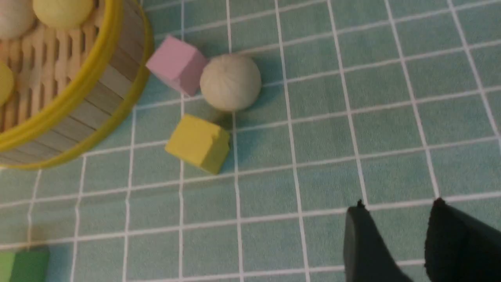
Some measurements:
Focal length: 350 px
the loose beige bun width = 5.1 cm
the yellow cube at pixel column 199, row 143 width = 4.7 cm
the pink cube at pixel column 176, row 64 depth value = 30.5 cm
